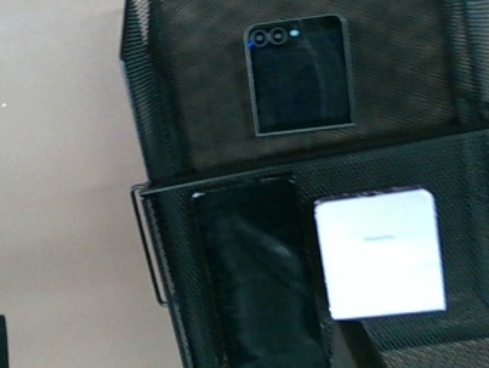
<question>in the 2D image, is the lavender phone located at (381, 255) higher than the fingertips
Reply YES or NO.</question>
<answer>YES.</answer>
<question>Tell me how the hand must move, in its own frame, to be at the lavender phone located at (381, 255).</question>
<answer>Right: 0.122 m, down: 0.043 m, forward: 0.191 m.</answer>
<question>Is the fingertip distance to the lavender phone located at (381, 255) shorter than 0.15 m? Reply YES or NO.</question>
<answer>NO.</answer>
